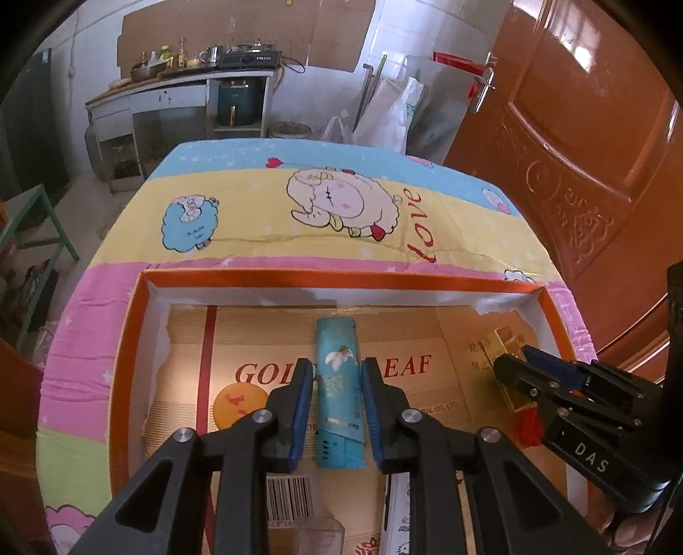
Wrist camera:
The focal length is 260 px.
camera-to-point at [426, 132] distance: 1197mm
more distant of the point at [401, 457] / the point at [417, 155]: The point at [417, 155]
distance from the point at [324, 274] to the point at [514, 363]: 126mm
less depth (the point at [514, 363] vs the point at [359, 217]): The point at [514, 363]
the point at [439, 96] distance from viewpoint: 1085mm
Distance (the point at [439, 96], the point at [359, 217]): 1495mm
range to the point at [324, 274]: 136mm
